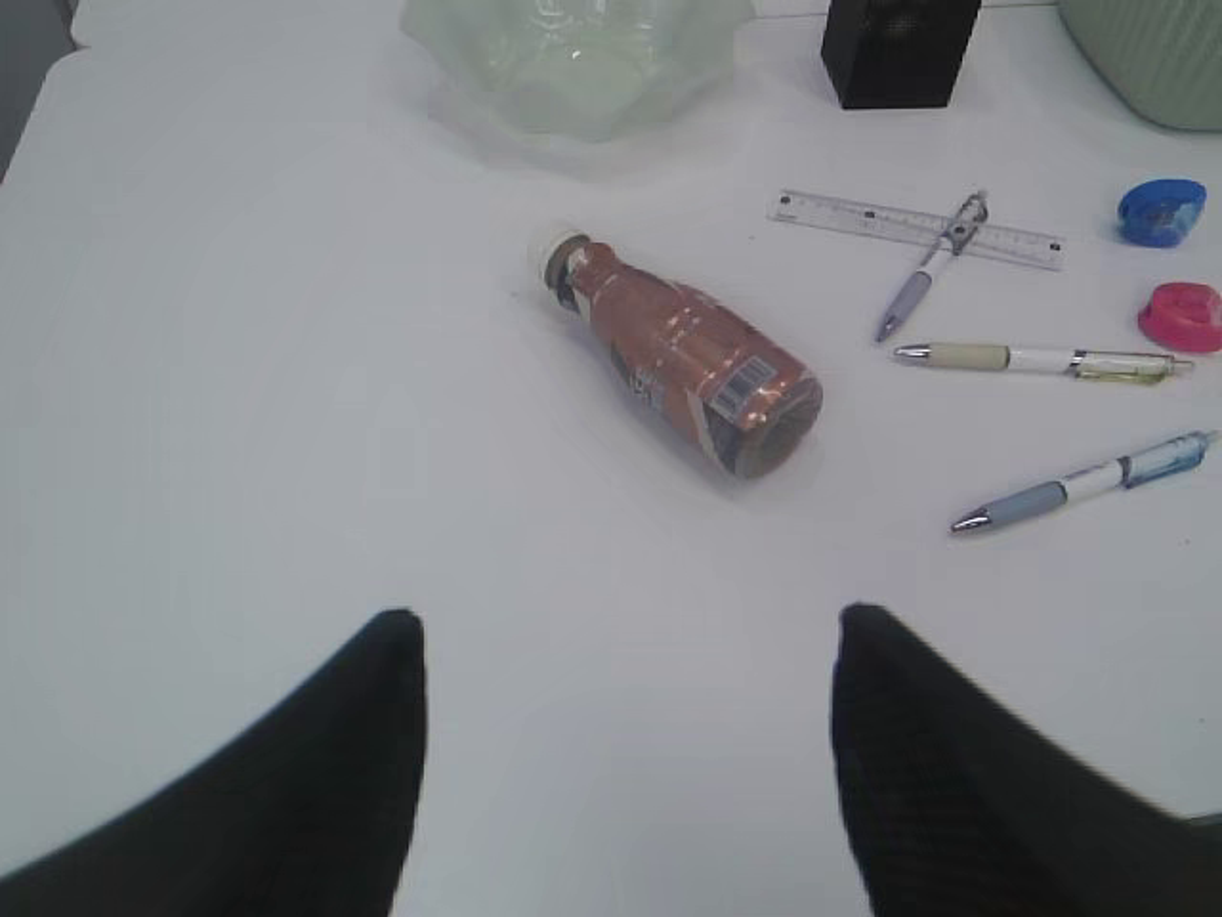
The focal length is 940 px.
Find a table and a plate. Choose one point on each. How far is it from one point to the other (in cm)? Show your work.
Table: pixel (251, 421), depth ≈ 44.6 cm
Plate: pixel (568, 56), depth ≈ 63.4 cm
Offset in the image plane ≈ 28.4 cm
Depth offset = 63.4 − 44.6 = 18.8 cm
Straight-line distance = √(offset in the image plane² + depth offset²) = √(28.4² + 18.8²) = 34.1 cm
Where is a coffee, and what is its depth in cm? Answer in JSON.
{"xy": [684, 360], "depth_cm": 40.9}
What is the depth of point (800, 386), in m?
0.40
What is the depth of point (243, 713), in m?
0.36
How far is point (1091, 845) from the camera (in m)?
0.07
